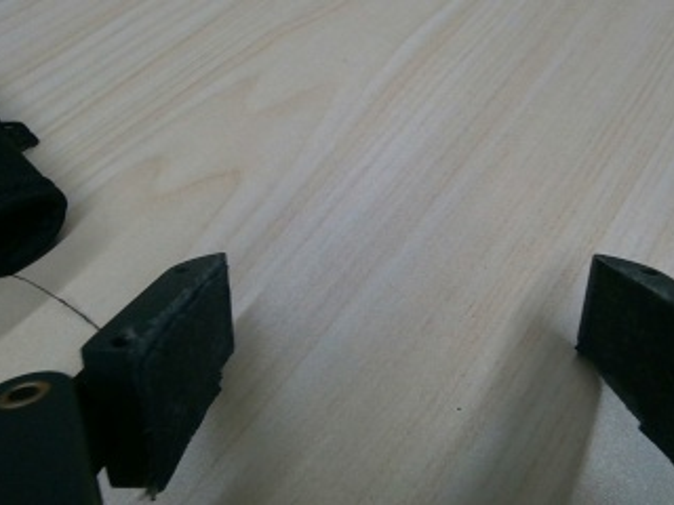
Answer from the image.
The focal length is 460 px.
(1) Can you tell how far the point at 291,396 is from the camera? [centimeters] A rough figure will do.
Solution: The camera is 10cm from the point at 291,396.
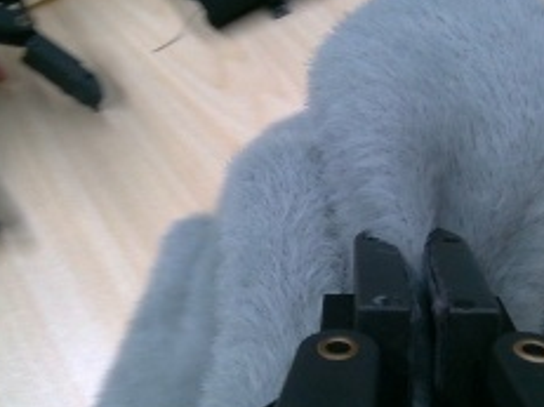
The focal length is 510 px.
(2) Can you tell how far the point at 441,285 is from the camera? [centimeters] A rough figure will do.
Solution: The camera is 8cm from the point at 441,285.
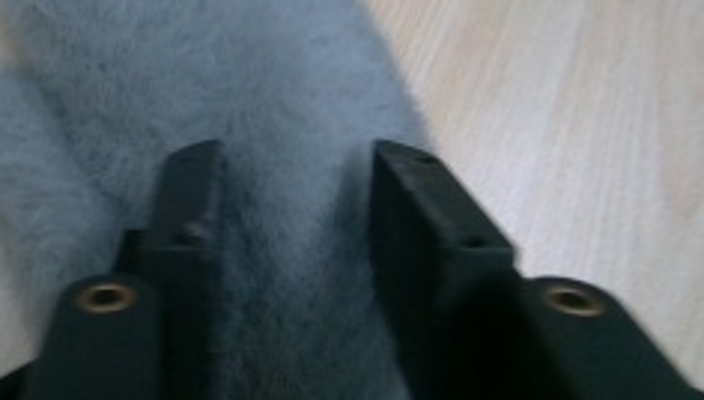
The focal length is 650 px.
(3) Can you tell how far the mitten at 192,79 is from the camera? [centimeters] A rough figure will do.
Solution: The camera is 13cm from the mitten at 192,79.
